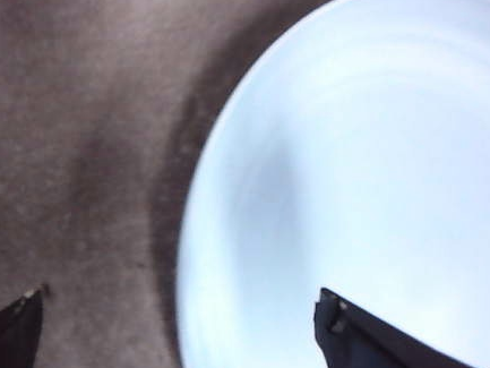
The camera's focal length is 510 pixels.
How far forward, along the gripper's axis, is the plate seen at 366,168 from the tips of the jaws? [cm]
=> 7.3
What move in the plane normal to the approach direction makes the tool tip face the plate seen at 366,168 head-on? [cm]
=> right by 6.6 and up by 1.8
